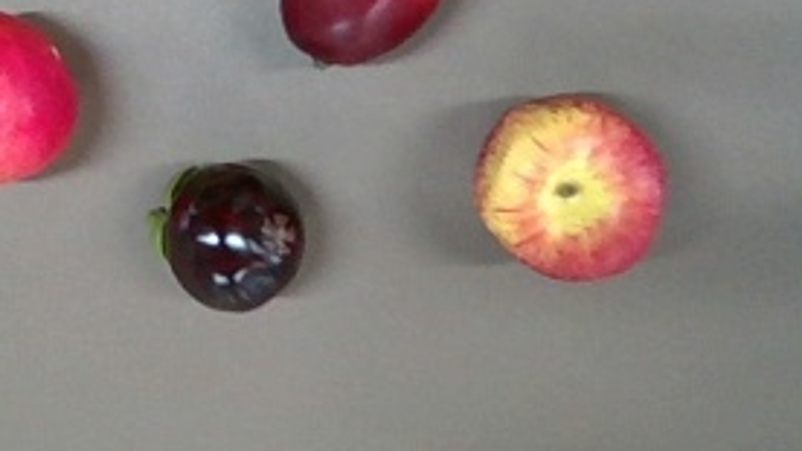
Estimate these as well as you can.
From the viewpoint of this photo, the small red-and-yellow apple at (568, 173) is 41.7cm away.
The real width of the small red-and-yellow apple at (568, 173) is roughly 7.0cm.
